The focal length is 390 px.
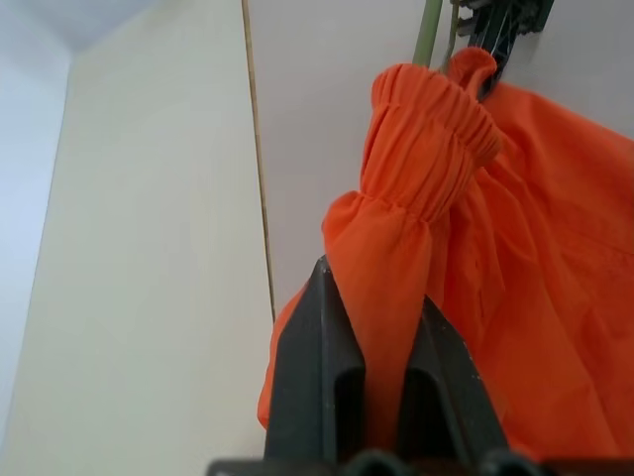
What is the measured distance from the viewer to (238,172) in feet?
1.454

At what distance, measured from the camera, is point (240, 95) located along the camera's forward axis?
48.2cm

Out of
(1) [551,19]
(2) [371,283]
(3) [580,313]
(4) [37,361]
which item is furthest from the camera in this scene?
(4) [37,361]

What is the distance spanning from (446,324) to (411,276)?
1.1 centimetres

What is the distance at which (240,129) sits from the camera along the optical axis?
463mm

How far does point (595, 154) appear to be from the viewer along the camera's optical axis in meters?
0.229

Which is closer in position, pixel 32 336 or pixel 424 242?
pixel 424 242

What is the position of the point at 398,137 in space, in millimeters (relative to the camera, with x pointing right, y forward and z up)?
(17, 79, 21)

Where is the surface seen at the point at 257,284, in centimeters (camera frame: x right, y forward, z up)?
(-5.8, 38.4, -4.3)

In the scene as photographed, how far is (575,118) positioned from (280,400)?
26.5 centimetres

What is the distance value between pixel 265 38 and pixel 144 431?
1.567 feet

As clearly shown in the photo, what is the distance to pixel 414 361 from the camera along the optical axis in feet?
0.205

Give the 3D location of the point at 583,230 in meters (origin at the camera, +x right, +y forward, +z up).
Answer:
(0.157, 0.226, 0.006)

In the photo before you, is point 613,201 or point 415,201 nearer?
point 415,201

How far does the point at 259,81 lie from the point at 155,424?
0.400m

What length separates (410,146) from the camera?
0.078 meters

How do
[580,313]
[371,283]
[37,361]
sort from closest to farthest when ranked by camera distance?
[371,283], [580,313], [37,361]

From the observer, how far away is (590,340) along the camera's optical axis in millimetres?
209

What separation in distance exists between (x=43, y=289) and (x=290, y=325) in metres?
0.653

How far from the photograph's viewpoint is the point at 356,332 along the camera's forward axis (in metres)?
0.065

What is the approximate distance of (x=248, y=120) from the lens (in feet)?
1.509

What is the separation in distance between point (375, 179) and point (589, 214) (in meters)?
0.209

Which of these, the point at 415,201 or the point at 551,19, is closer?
the point at 415,201
